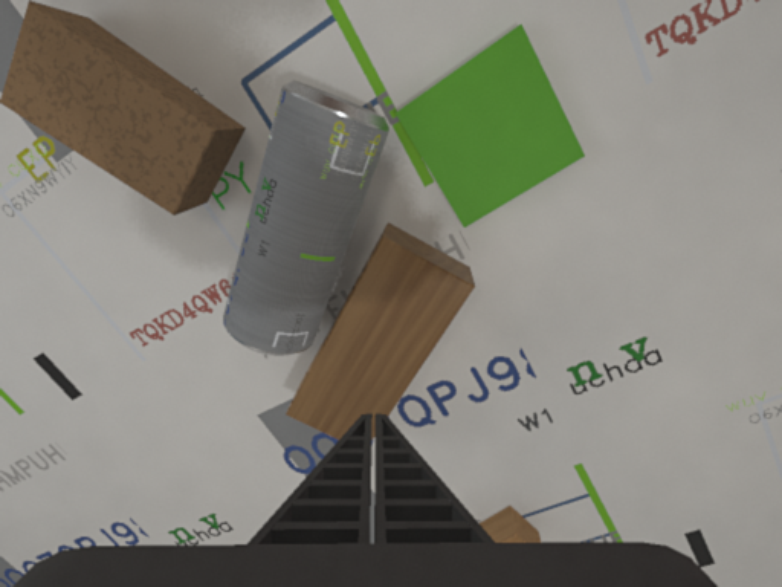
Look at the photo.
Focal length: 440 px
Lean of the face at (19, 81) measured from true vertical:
90°
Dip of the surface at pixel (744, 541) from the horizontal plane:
0°
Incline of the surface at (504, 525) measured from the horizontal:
90°
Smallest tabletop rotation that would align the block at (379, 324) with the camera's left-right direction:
62°
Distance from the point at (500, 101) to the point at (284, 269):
136 mm
